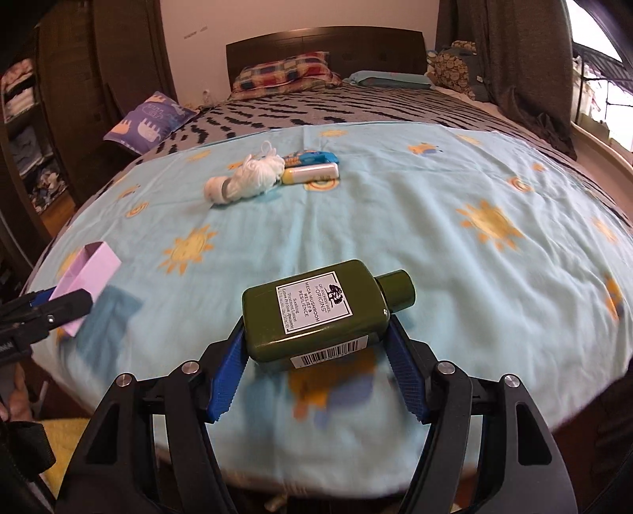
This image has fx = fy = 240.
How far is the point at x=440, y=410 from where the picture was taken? Its depth is about 0.055 m.
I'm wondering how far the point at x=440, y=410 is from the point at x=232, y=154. Approximately 0.477 m.
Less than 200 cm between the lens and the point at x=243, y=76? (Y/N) Y.
